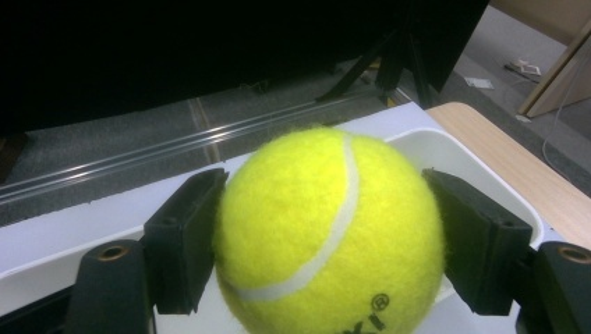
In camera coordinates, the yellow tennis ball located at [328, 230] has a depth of 69 millimetres.
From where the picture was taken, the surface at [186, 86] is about 1222 millimetres away.
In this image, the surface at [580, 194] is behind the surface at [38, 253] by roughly 98 millimetres.
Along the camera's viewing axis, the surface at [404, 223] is 72 millimetres out.
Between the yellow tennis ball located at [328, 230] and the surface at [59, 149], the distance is 1412 millimetres.
